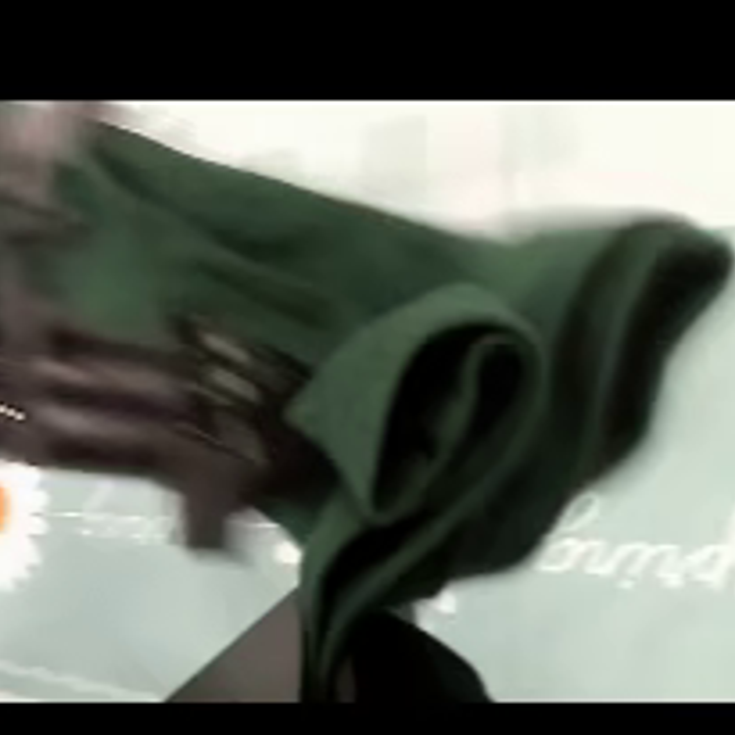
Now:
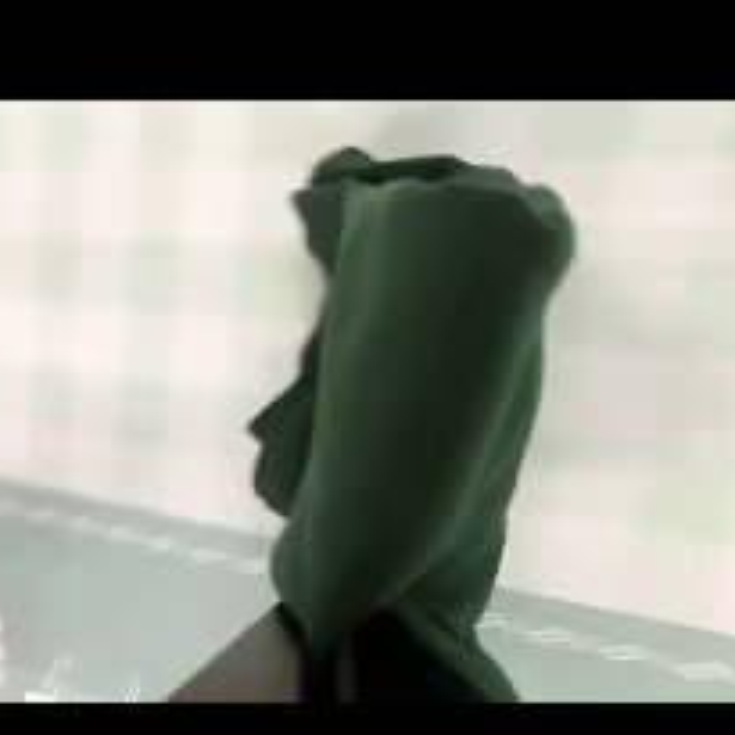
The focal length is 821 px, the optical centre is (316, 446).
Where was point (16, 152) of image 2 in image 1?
out of view
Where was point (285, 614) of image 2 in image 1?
on the gripper
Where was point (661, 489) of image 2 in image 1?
out of view
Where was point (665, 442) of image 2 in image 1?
out of view
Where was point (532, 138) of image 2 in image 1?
out of view
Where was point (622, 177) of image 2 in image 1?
out of view
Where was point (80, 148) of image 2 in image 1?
out of view
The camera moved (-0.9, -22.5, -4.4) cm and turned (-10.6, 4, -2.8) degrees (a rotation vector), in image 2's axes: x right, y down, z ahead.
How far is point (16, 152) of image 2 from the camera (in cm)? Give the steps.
Same point in image 1: out of view, so can't triangulate
Depth ≈ 52.7 cm
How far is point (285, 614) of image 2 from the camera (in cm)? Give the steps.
Same point in image 1: it moves with the camera, so can't triangulate
Depth ≈ 17.2 cm
